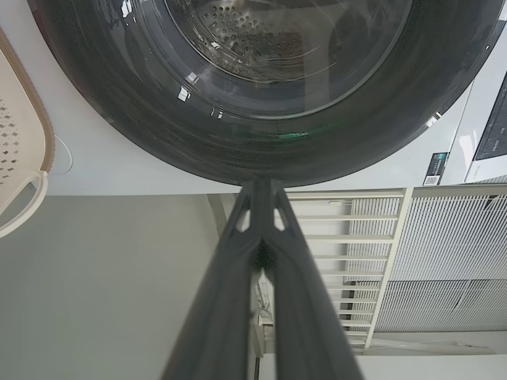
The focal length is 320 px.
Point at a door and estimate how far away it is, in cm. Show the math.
Position in the image: (90, 39)
Edge pixels: (49, 47), (495, 47)
Size in the image = 495 − 49 = 446 px
Actual size ≈ 49.9 cm
Depth = focal length × actual size / size in the image = 320 × 49.9 / 446 = 35.8 cm
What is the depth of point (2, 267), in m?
0.534
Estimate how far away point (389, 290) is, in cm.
223.2
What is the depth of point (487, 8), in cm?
31.4
